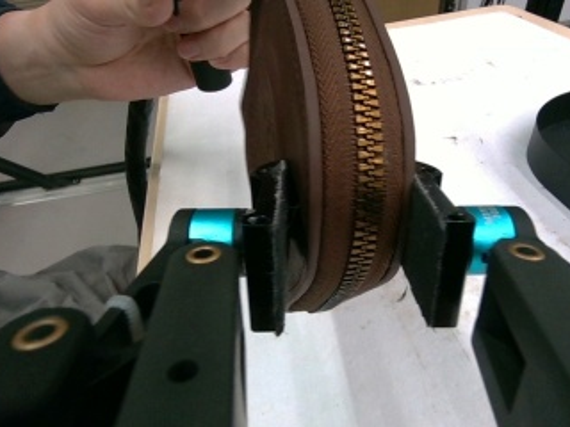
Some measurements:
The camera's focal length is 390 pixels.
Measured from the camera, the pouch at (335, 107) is 3.7 inches away.
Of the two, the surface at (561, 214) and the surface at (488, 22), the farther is the surface at (488, 22).
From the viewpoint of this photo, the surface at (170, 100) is 18.2 inches away.
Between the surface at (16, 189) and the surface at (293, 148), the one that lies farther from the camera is the surface at (16, 189).
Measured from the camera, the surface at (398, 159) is 3.8 inches away.
